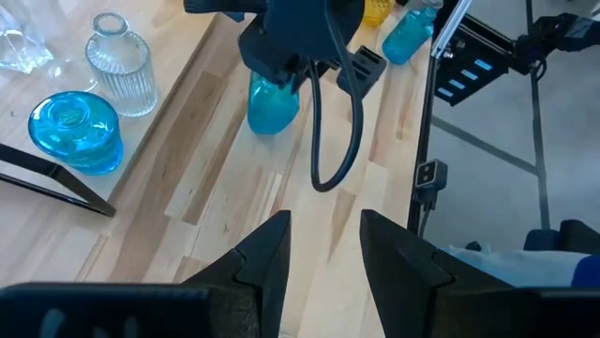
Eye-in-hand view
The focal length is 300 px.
Query: I'm checking: the point at x=23, y=254 further than 50 centimetres from the camera? Return JSON.
Result: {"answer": false}
Query: Need the farther of the point at x=572, y=129 and the point at x=210, y=93 from the camera. Return JSON.
Result: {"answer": "point at x=572, y=129"}
Query: What's the depth of the point at x=338, y=135 in this frame (cm)? A rough figure will do. Return JSON.
Result: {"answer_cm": 53}
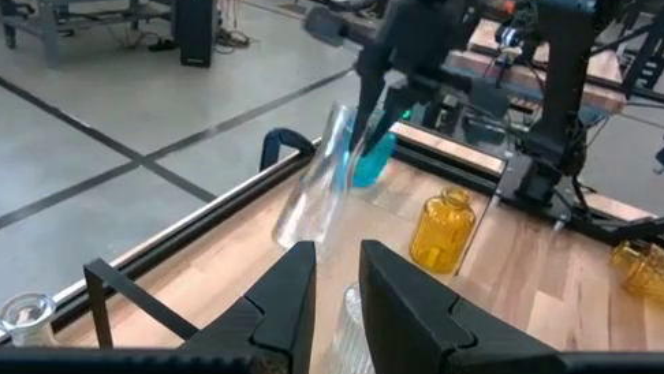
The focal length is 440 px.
Query: I'm checking: the point at x=246, y=92 further than 500 centimetres from the camera? Return JSON.
Result: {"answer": false}
Query: Need the farther of the point at x=19, y=83 and the point at x=14, y=303 from the camera. Return JSON.
Result: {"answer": "point at x=19, y=83"}
Query: What's the depth of the point at x=574, y=260 in this frame (cm)? A rough figure will do. Return JSON.
Result: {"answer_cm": 70}
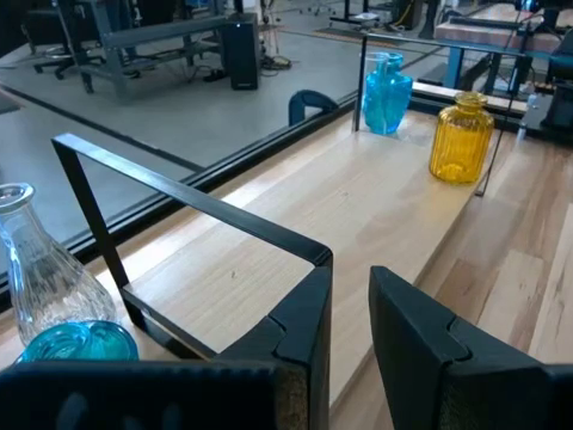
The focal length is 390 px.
Query: I'm checking: the point at x=68, y=55 further than 250 centimetres from the camera? Return JSON.
Result: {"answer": true}
Query: Need the farther of the point at x=404, y=332 and the point at x=356, y=206 from the camera. Return JSON.
Result: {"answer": "point at x=356, y=206"}
Query: What's the depth of the point at x=98, y=87 in this frame (cm)? A rough figure will do. Return JSON.
Result: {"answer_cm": 385}
